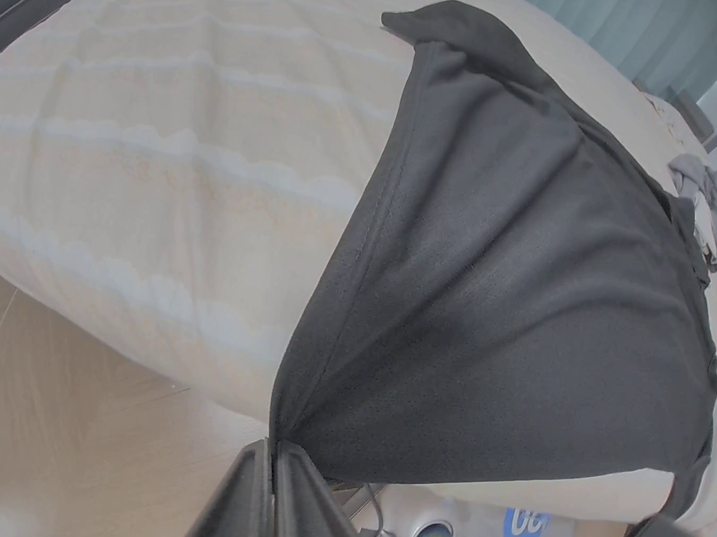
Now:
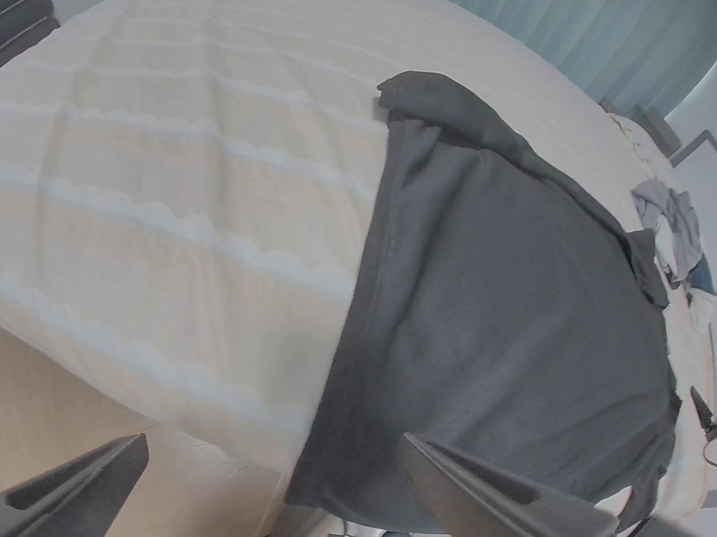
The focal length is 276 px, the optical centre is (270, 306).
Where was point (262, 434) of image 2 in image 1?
[240, 366]
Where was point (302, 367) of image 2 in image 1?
[291, 284]
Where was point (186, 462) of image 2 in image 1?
[197, 434]
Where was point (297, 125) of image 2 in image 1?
[298, 54]
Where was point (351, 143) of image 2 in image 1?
[356, 69]
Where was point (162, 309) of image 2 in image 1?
[138, 222]
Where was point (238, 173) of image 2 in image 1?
[230, 95]
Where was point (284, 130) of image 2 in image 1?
[283, 58]
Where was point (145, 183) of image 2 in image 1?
[135, 111]
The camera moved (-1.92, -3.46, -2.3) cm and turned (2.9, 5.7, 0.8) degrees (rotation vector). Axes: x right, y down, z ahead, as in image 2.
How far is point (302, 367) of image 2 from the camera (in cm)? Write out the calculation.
Same point in image 1: (291, 284)
Lens distortion: small
Corrected for the turn = (291, 284) rotated by (-2.9, -5.7, -0.8) degrees = (263, 298)
Shift in y = 298 - 367 = -69 px
Pixels from centre = 298 - 306 = -8 px
Depth = (focal length * move down - pixels from centre * move ahead) / shift = (276 * (-3.46) - (-8) * (-2.3)) / (-69) = (-954.96 - 18.4) / (-69) = -973.36 / (-69) = 14.1 cm
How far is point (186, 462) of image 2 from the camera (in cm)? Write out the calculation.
Same point in image 1: (197, 434)
Lens distortion: too large to triangulate
Depth: about 48.7 cm
